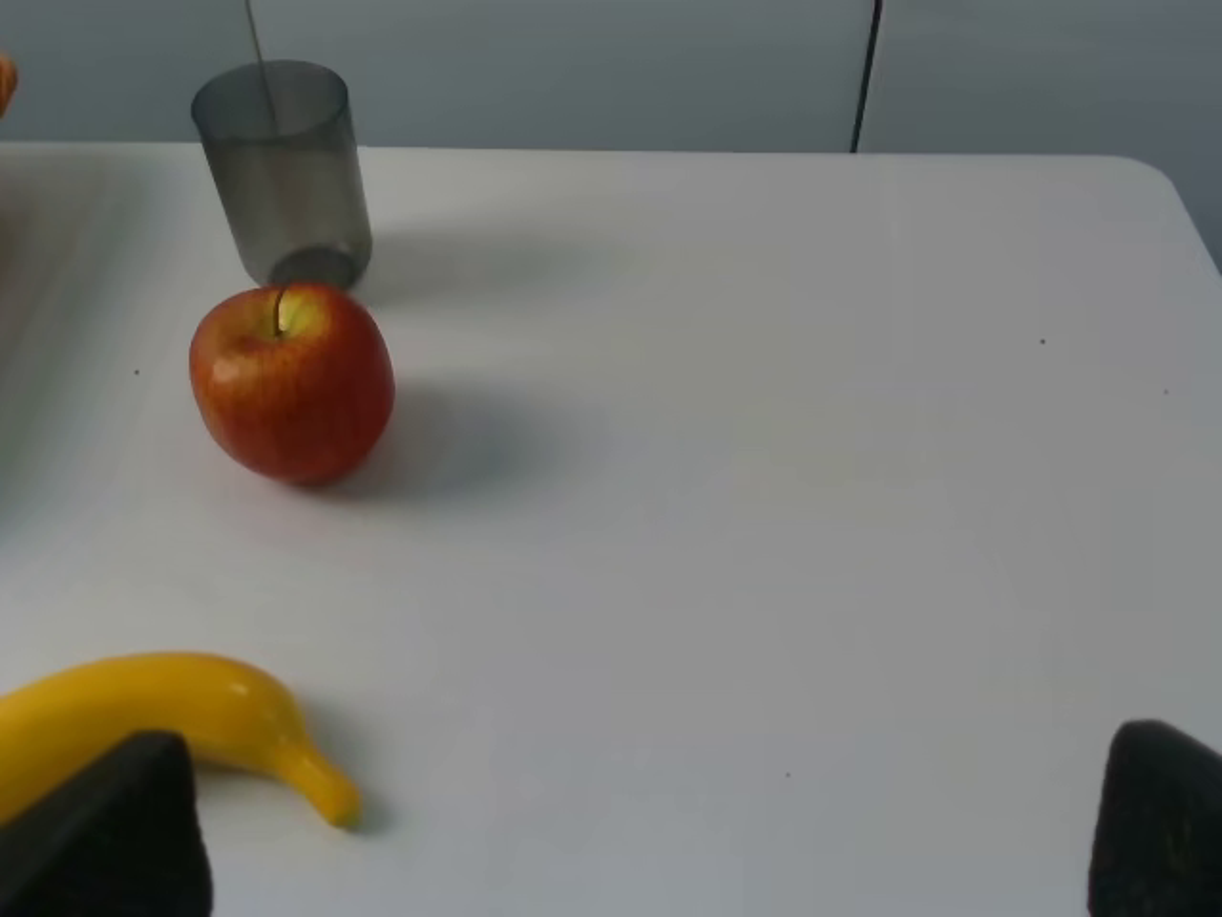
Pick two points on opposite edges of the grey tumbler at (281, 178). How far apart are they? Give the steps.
Physical span ~ 6.3 cm
Endpoints: (217, 189), (357, 166)
Span in pixels = sqrt((357 - 217)**2 + (189 - 166)**2) = 142 px
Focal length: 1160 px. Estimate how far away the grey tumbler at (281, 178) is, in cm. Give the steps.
Distance = focal length * physical span / span in pixels = 1160 * 6.3 / 142 = 51.5 cm
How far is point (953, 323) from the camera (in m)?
0.564
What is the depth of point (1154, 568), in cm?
47.0
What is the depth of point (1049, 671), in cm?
43.7
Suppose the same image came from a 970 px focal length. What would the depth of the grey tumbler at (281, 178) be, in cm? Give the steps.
Distance = focal length * physical span / span in pixels = 970 * 6.3 / 142 = 43.0 cm
